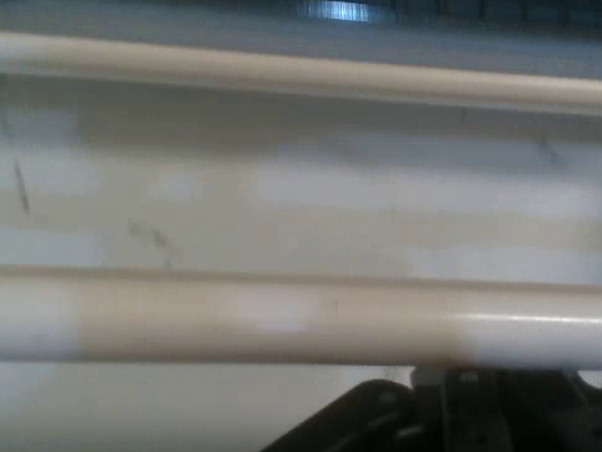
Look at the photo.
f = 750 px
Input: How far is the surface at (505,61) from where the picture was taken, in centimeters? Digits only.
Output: 42.7
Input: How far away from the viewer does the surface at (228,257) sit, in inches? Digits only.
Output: 13.5
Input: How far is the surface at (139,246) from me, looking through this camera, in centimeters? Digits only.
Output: 34.0
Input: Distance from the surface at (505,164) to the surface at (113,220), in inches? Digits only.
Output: 7.6
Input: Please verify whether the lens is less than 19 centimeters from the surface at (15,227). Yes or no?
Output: no
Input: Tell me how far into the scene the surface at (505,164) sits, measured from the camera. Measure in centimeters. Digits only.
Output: 38.0
